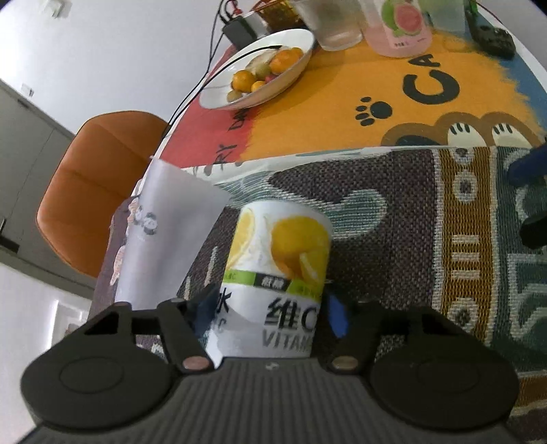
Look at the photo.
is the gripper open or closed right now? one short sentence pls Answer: The gripper is open, with its two black fingers apart.
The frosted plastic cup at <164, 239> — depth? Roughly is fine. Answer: Roughly 20 cm.
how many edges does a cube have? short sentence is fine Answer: A cube has 12 edges.
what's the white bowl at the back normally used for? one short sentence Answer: It's normally used for holding or serving food such as fruit.
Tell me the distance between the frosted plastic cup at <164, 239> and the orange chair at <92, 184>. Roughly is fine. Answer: Roughly 54 cm.
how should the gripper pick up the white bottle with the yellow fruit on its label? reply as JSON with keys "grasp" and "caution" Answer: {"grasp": "close the jaws around the sides of the bottle's body", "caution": "use moderate force so it doesn't slip or get crushed"}
